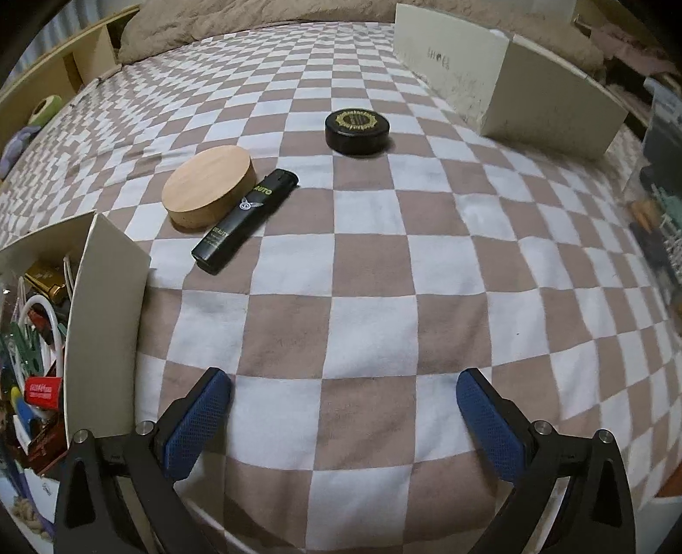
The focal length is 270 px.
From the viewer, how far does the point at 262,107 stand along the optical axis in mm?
221

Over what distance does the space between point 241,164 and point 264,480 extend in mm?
170

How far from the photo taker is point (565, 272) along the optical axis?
0.130m

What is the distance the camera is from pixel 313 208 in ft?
0.497

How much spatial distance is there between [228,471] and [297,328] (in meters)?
0.070

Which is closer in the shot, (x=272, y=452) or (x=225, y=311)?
(x=272, y=452)

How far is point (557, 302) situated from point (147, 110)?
1.703 ft

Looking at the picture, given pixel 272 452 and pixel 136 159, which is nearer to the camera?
pixel 272 452

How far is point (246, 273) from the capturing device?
128 mm

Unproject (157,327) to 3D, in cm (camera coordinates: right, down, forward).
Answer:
(-9.3, 2.4, 11.2)

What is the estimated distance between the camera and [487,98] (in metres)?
0.182

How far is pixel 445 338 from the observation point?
0.359ft

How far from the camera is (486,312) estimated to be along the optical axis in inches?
4.57

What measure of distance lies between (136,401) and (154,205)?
138mm

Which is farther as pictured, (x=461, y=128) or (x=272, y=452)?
(x=461, y=128)

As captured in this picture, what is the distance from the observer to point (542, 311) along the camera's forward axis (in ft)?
0.379

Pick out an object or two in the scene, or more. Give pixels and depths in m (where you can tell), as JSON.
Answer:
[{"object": "black tube", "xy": [244, 220], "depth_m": 0.136}, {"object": "wooden round lid", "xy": [209, 186], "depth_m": 0.143}, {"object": "clear bin", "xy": [665, 190]}, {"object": "black round tin", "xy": [358, 130], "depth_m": 0.168}]

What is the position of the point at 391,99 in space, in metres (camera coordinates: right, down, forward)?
(0.052, -0.189, 0.236)
